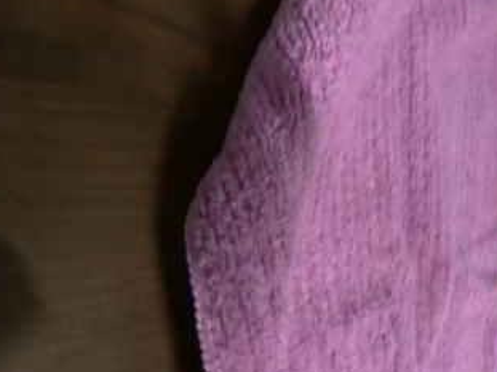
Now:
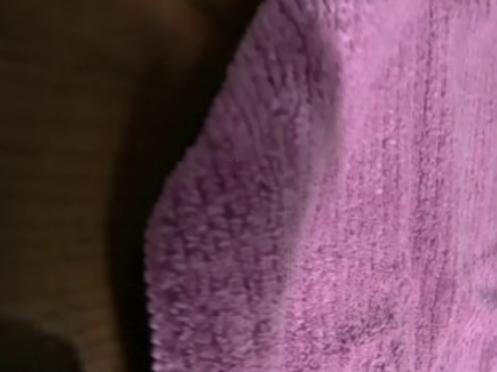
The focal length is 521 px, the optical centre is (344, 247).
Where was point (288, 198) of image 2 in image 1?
[290, 194]
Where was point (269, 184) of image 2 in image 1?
[275, 183]
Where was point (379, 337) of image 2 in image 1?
[379, 311]
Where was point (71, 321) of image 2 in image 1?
[128, 293]
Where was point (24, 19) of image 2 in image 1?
[88, 74]
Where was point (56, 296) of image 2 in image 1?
[117, 273]
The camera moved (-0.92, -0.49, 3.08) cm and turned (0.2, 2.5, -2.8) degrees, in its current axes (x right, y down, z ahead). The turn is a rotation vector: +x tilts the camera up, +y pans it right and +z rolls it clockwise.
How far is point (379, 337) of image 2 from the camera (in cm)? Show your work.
In image 1: (379, 311)
Lens distortion: small
Corrected for the turn = (379, 311) rotated by (-0.2, -2.5, 2.8) degrees = (353, 314)
Shift in x = 353 - 379 = -26 px
Pixels from centre = 353 - 344 = 9 px
Depth = (focal length · move right - pixels from centre · move ahead) / shift = (521 · (-0.92) - 9 · 3.08) / (-26) = (-479.32 - 27.72) / (-26) = -507.04 / (-26) = 19.5 cm
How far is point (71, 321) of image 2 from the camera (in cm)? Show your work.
In image 1: (128, 293)
Lens distortion: small
Corrected for the turn = (128, 293) rotated by (-0.2, -2.5, 2.8) degrees = (99, 284)
Shift in y = 284 - 321 = -37 px
Pixels from centre = 284 - 247 = 37 px
Depth = (focal length · move down - pixels from centre · move ahead) / shift = (521 · (-0.49) - 37 · 3.08) / (-37) = (-255.29 - 113.96) / (-37) = -369.25 / (-37) = 10.0 cm
